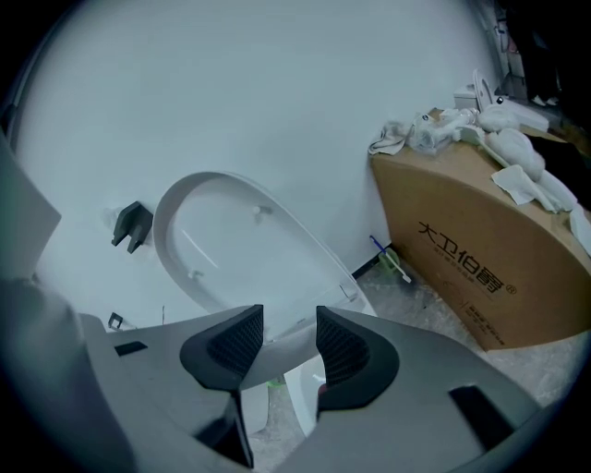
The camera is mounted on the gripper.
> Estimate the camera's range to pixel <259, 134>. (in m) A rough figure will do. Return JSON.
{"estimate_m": 0.34}
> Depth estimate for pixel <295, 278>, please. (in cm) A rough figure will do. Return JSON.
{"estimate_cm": 38}
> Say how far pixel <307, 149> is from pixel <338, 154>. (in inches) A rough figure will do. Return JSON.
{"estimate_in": 5}
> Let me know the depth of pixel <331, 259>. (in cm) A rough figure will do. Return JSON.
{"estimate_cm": 33}
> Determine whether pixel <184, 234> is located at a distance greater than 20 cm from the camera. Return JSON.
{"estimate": true}
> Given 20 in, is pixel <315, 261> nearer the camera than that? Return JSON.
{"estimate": true}
